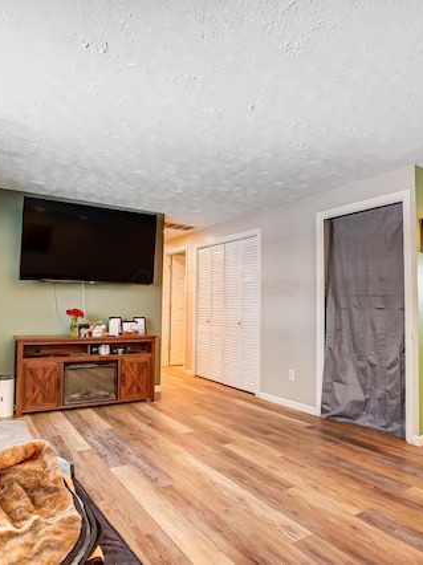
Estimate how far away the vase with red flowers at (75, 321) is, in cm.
443.4
